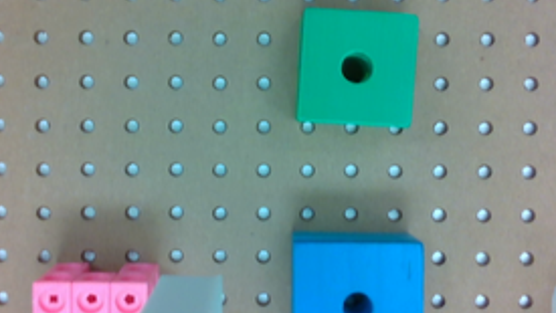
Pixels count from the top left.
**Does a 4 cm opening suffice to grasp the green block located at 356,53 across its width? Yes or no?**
no

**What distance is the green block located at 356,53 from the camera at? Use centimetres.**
Estimated at 32.7 cm.

